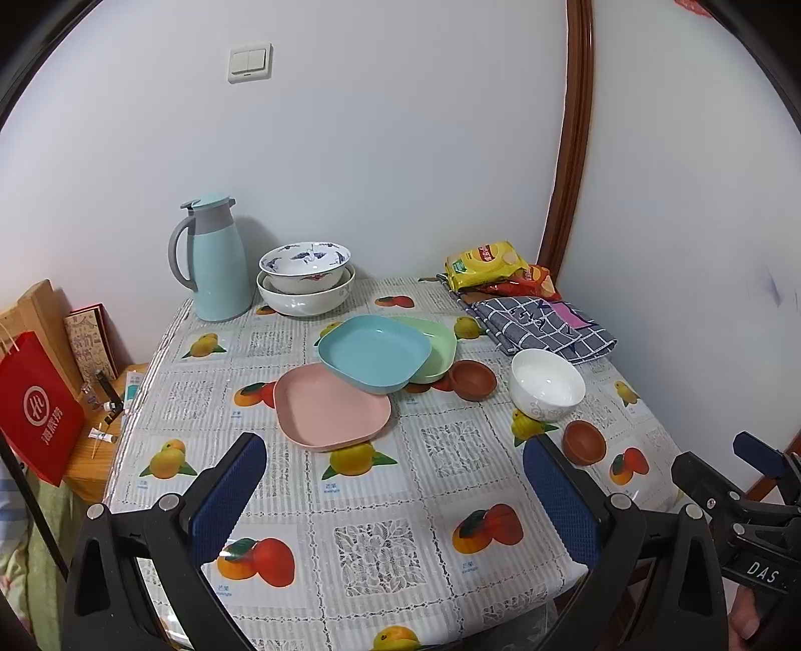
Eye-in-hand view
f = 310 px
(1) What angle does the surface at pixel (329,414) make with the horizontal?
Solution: 3 deg
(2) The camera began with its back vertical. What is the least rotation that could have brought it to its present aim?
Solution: 33 deg
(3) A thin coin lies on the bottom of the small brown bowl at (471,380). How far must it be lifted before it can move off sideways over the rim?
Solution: 2 cm
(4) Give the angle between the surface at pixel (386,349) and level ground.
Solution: 7 deg
